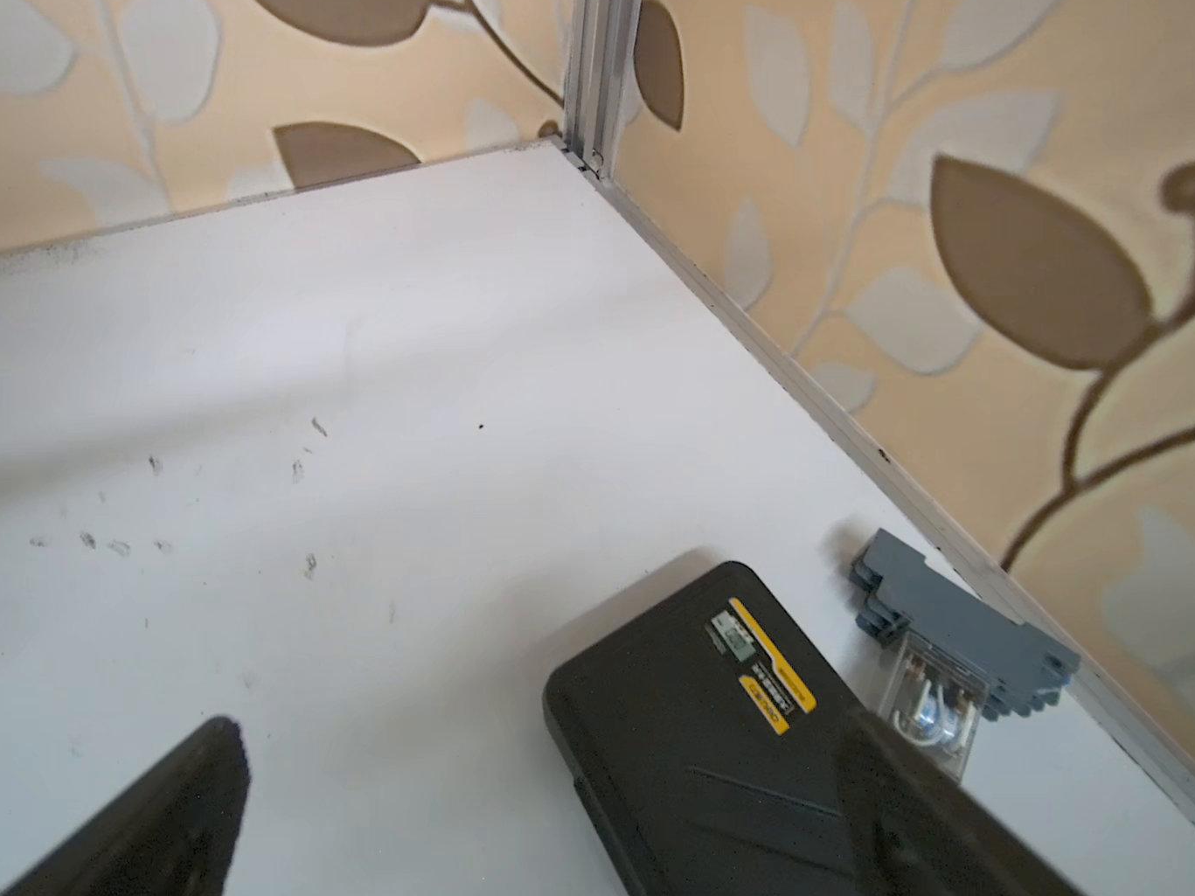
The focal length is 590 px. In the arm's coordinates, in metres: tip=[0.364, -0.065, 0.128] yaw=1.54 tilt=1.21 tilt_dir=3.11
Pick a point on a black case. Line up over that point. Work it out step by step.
Black case: pixel (721, 748)
Spot straight below the gripper: (523, 877)
Gap right in the image ≈ 0.065 m
Gap up in the image ≈ 0.031 m
Image right, in the arm's axes = (cos(yaw), sin(yaw)) = (cos(1.54), sin(1.54)) = (0.031, 1.000)
Image up, in the arm's axes = (-sin(yaw), cos(yaw)) = (-1.000, 0.031)
Move = gap right × image right + gap up × image up = 0.065 × (0.031, 1.000) + 0.031 × (-1.000, 0.031) = (-0.029, 0.066) m
New position = tip + move = (0.364, -0.065) + (-0.029, 0.066) = (0.335, 0.001) m
Distance to move = √((-0.029)² + 0.066²) = 0.072 m
Lined up to begin with (within 0.02 m)? 0.072 ≥ 0.02, so no
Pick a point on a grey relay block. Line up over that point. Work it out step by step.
Grey relay block: pixel (946, 629)
Spot straight below the gripper: (523, 877)
Gap right in the image ≈ 0.164 m
Gap up in the image ≈ 0.075 m
Image right, in the arm's axes = (cos(yaw), sin(yaw)) = (cos(1.54), sin(1.54)) = (0.031, 1.000)
Image up, in the arm's axes = (-sin(yaw), cos(yaw)) = (-1.000, 0.031)
Move = gap right × image right + gap up × image up = 0.164 × (0.031, 1.000) + 0.075 × (-1.000, 0.031) = (-0.070, 0.166) m
New position = tip + move = (0.364, -0.065) + (-0.070, 0.166) = (0.294, 0.101) m
Distance to move = √((-0.070)² + 0.166²) = 0.180 m
Lined up to begin with (within 0.02 m)? 0.180 ≥ 0.02, so no
